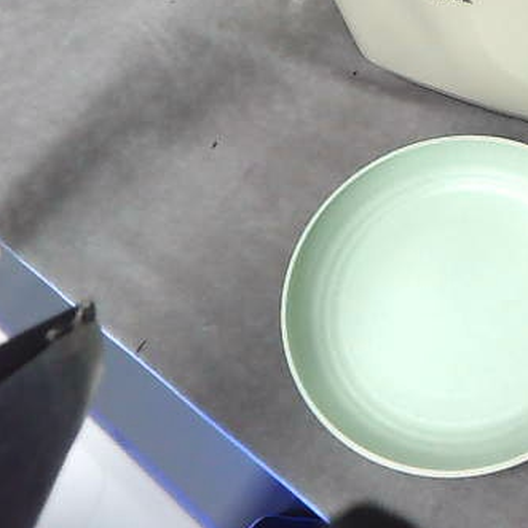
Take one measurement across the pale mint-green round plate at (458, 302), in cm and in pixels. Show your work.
Physical size ≈ 20.0 cm
Edge pixels: (398, 471), (512, 141)
Apparent size = √((512 − 398)² + (471 − 141)²) = 349 px
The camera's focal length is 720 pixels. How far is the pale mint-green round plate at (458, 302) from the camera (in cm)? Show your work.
Distance = focal length × physical size ÷ apparent size = 720 × 20.0 ÷ 349 = 41.3 cm
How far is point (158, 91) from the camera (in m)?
0.601
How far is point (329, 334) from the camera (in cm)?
43.0
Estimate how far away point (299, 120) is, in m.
0.533
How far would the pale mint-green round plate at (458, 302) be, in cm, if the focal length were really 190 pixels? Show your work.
Distance = focal length × physical size ÷ apparent size = 190 × 20.0 ÷ 349 = 10.9 cm
